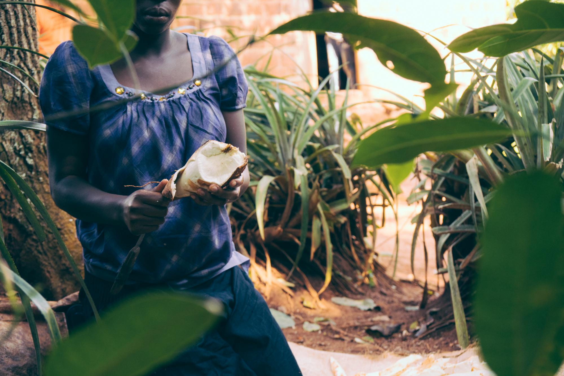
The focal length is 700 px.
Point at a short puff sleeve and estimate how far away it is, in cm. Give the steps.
Position in the image: (66, 90)
Edges: (63, 42), (68, 131)
Span in pixels = √((68 - 63)² + (131 - 42)²) = 89 px
True span ≈ 17.0 cm
Distance = focal length × true span / span in pixels = 700 × 17.0 / 89 = 133.7 cm
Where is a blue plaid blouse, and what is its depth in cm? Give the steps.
Position in the image: (150, 158)
Edges: (107, 65), (179, 287)
Span in pixels = √((179 - 107)² + (287 - 65)²) = 233 px
True span ≈ 46.3 cm
Distance = focal length × true span / span in pixels = 700 × 46.3 / 233 = 139.1 cm
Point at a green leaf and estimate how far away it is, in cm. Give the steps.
Position in the image: (380, 41)
Edges: (299, 17), (444, 66)
Span in pixels = √((444 - 299)² + (66 - 17)²) = 153 px
True span ≈ 15.4 cm
Distance = focal length × true span / span in pixels = 700 × 15.4 / 153 = 70.5 cm
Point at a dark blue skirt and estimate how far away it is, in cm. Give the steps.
Position in the image: (231, 334)
Edges: (81, 292), (292, 354)
Span in pixels = √((292 - 81)² + (354 - 292)²) = 220 px
True span ≈ 45.3 cm
Distance = focal length × true span / span in pixels = 700 × 45.3 / 220 = 144.1 cm
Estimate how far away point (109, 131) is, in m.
1.363
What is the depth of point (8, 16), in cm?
165.4
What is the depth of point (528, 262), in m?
0.609
